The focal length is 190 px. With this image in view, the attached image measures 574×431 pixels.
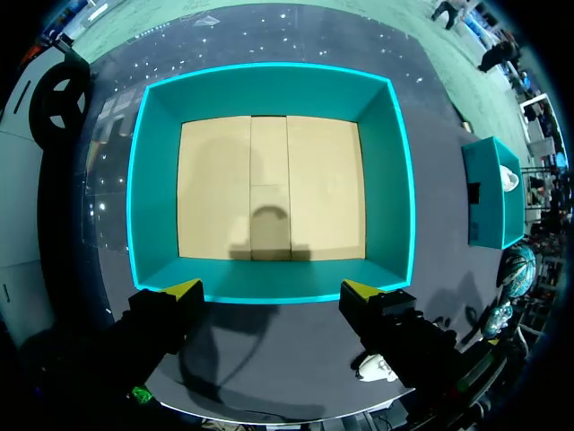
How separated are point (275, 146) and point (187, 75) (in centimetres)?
19.6

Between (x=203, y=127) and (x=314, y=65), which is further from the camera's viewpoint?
(x=203, y=127)

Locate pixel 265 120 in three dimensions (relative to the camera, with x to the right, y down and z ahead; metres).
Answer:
(-0.029, -0.175, 0.323)

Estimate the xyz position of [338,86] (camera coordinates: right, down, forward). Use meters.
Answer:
(0.088, -0.194, 0.230)

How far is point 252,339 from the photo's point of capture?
33.3 cm

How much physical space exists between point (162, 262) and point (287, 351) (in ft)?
1.020

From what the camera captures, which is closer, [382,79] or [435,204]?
[382,79]

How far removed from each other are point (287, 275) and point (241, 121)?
28.0 centimetres

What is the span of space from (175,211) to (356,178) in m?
0.346

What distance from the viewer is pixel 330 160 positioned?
1.083 feet

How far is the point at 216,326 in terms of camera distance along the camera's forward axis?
0.330 m

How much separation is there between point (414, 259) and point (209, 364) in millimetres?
543

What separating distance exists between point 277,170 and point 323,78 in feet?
0.571

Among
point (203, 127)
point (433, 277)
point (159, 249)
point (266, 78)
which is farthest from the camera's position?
point (433, 277)

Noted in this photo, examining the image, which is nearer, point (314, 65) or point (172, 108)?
point (314, 65)

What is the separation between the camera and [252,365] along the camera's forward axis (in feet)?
1.095

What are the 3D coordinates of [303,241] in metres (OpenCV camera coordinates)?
(0.040, 0.048, 0.330)

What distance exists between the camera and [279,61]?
0.324 m

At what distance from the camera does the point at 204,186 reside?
0.323 metres

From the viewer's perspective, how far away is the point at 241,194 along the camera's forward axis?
12.82 inches

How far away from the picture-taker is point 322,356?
1.110 ft

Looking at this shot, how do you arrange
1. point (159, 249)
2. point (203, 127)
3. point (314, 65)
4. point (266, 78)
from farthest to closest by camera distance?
1. point (203, 127)
2. point (159, 249)
3. point (266, 78)
4. point (314, 65)

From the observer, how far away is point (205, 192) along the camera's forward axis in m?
0.324
